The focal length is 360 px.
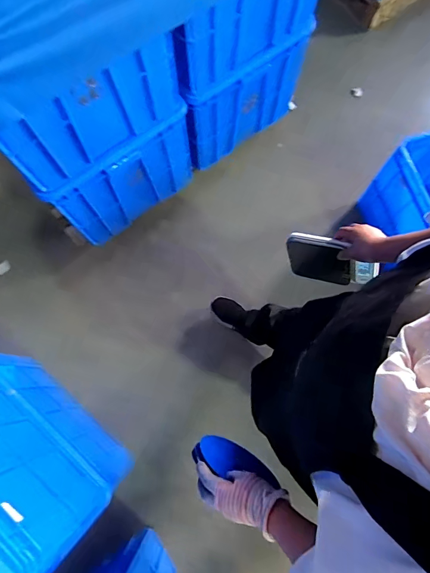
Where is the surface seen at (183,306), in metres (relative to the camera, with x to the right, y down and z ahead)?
(-0.127, 0.079, 1.429)

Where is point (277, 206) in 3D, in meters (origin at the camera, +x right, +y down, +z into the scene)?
(0.298, -0.383, 1.720)

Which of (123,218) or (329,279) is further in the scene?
(123,218)

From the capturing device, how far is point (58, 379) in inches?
52.31

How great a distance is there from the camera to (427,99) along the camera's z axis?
5.384 feet

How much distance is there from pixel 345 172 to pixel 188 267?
84.1 centimetres

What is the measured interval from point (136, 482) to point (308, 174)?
4.727ft

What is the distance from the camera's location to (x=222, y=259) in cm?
142.4

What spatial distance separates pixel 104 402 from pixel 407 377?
4.297 ft

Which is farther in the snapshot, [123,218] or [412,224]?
[123,218]

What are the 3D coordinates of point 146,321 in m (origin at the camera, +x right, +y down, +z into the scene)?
(-0.268, 0.139, 1.412)

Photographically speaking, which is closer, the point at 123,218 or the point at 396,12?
the point at 123,218

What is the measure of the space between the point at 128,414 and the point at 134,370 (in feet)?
0.532

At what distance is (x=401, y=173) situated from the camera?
1153 mm

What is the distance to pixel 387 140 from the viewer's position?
63.04 inches

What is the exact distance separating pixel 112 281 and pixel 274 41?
3.183ft

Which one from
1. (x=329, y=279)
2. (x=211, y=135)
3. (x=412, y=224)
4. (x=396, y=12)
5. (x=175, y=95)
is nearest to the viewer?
(x=329, y=279)

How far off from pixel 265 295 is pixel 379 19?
4.793 feet

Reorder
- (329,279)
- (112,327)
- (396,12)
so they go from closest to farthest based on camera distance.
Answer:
(329,279)
(112,327)
(396,12)

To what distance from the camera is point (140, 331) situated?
1411mm

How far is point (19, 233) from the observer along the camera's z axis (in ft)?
5.479

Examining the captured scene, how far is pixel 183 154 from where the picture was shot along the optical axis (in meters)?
1.232

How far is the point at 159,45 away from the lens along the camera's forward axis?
2.754 feet
